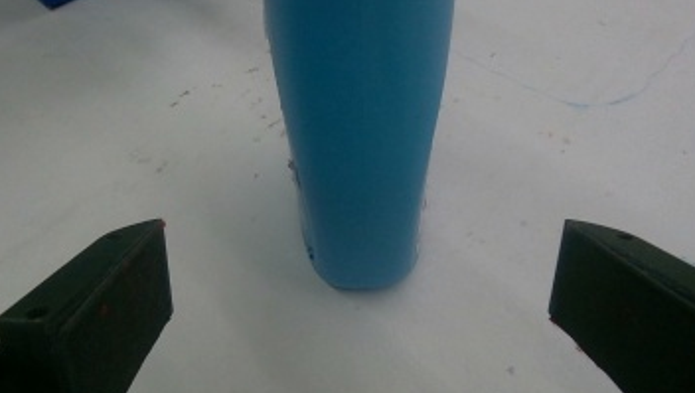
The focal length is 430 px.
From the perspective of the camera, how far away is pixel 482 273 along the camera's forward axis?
0.229 meters

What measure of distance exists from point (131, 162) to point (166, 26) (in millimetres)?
160

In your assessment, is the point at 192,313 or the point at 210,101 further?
the point at 210,101

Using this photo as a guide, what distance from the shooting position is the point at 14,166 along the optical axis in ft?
0.970

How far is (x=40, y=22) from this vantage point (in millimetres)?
409

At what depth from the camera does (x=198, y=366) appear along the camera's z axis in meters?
0.208

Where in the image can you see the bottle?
(360,125)

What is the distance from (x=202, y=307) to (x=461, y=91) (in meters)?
0.221

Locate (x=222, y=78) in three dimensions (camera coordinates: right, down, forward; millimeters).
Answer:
(-98, -92, 333)

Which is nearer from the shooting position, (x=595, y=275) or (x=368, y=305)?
(x=595, y=275)

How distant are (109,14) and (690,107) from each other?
1.558ft

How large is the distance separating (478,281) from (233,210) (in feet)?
0.480

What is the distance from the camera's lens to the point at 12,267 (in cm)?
24.7

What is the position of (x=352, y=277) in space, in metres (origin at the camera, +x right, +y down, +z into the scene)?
(0.002, 0.041, 0.219)

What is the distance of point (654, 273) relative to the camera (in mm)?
75

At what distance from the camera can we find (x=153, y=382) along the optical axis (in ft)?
0.669

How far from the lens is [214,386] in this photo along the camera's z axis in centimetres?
20.2
